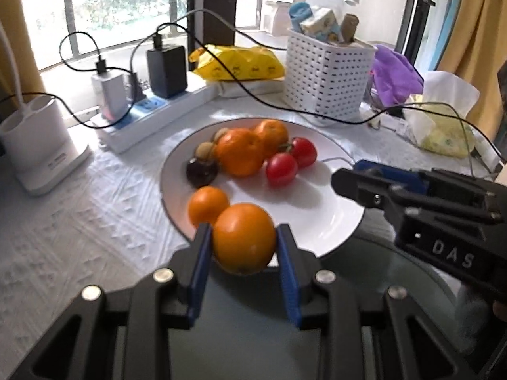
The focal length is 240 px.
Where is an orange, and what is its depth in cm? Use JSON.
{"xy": [244, 237], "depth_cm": 10.4}
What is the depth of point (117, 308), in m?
0.07
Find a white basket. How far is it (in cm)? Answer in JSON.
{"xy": [326, 78], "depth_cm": 26.4}
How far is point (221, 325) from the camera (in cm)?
13.6
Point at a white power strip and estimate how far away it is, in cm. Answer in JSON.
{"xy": [152, 113], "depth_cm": 27.7}
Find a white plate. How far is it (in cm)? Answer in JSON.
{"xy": [322, 219], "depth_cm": 19.4}
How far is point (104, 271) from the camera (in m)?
0.16
